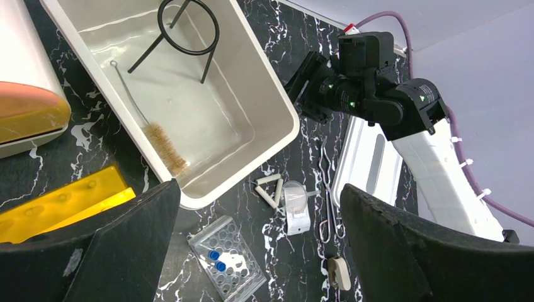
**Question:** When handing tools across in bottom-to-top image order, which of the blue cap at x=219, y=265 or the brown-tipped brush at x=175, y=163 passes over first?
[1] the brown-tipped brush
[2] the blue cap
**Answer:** 2

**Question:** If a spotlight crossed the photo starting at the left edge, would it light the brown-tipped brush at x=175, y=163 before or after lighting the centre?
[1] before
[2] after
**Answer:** 1

